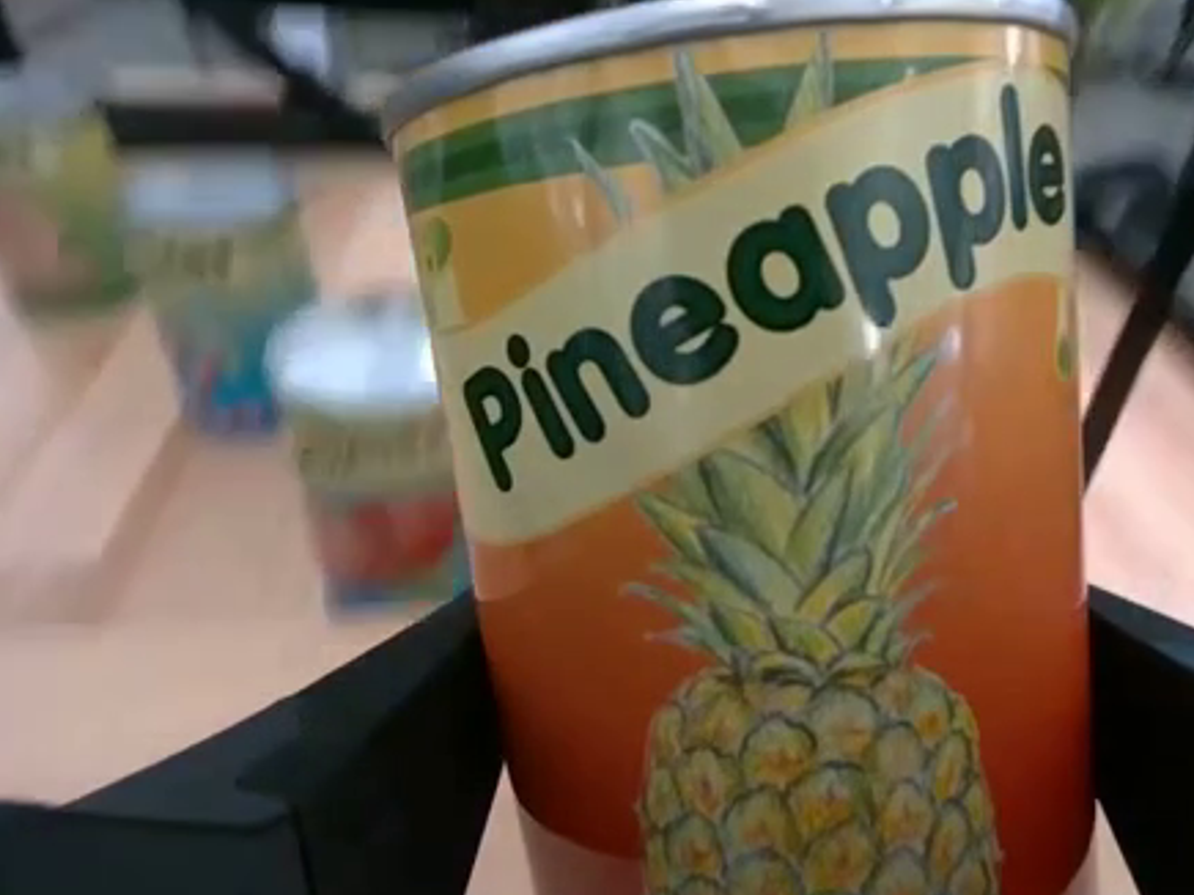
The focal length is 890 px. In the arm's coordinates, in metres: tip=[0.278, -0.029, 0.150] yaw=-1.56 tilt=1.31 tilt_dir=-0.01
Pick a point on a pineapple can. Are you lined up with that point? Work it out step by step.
Pineapple can: at (786, 487)
Where the gripper would land if it went straight down: (797, 617)
Offset right in the image ≈ -0.007 m
Offset up in the image ≈ -0.021 m, ignoring height (the point only appears above the landing spot because of the viewpoint)
Image right, in the arm's axes = (cos(yaw), sin(yaw)) = (cos(-1.56), sin(-1.56)) = (0.011, -1.000)
Image up, in the arm's axes = (-sin(yaw), cos(yaw)) = (1.000, 0.011)
Move = offset right · image right + offset up · image up = -0.007 · (0.011, -1.000) + (-0.021) · (1.000, 0.011) = (-0.021, 0.007) m
Goal = tip + move = (0.278, -0.029) + (-0.021, 0.007) = (0.257, -0.022) m
Length of the move = √((-0.021)² + 0.007²) = 0.022 m
Lined up (within 0.02 m)? 0.022 ≥ 0.02, so no
